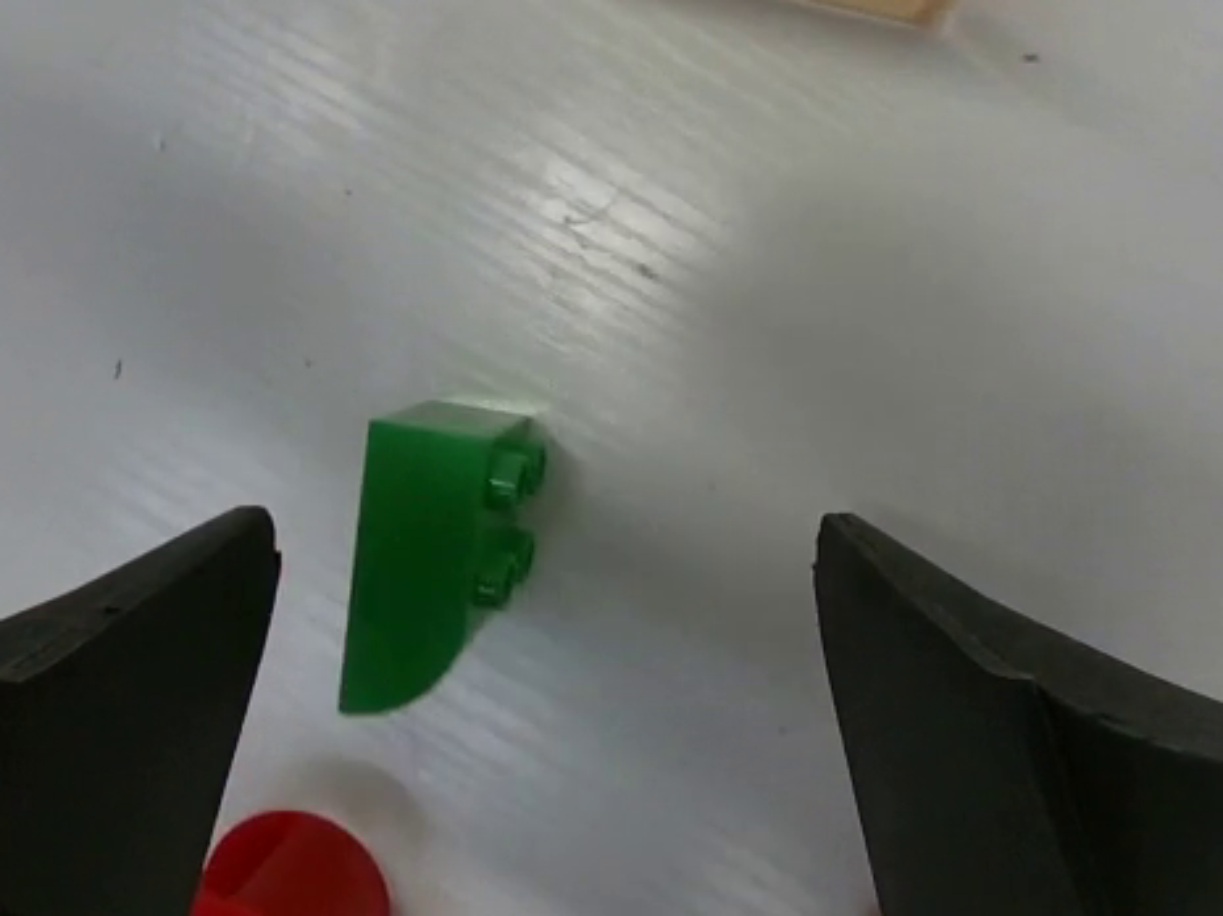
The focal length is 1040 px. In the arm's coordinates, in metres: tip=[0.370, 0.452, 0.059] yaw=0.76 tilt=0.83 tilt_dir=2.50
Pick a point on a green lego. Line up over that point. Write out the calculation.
Green lego: pixel (443, 554)
Going straight down, the gripper lands at: (584, 500)
Gap right in the picture ≈ -0.015 m
Gap up in the picture ≈ -0.005 m
Picture right, in the arm's axes = (cos(yaw), sin(yaw)) = (cos(0.76), sin(0.76)) = (0.725, 0.689)
Picture up, in the arm's axes = (-sin(yaw), cos(yaw)) = (-0.689, 0.725)
Move = gap right · picture right + gap up · picture up = -0.015 · (0.725, 0.689) + (-0.005) · (-0.689, 0.725) = (-0.007, -0.014) m
New position = tip + move = (0.370, 0.452) + (-0.007, -0.014) = (0.363, 0.438) m
Distance to move = √((-0.007)² + (-0.014)²) = 0.016 m
Lined up to begin with (within 0.02 m)? 0.016 < 0.02, so yes
